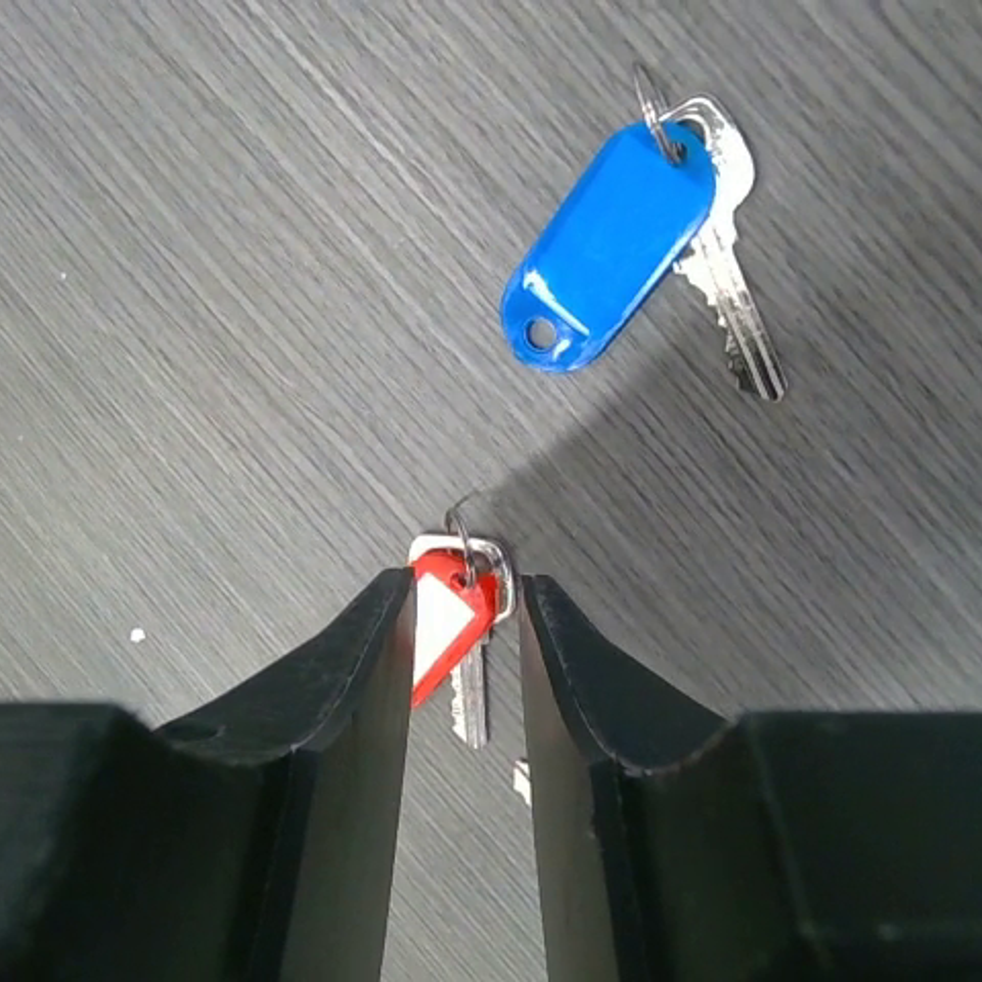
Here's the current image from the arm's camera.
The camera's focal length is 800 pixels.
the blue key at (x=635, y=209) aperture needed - 0.022 m.
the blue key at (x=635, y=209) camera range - 0.139 m.
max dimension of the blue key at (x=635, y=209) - 0.049 m.
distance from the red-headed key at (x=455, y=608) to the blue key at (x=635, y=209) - 0.089 m.
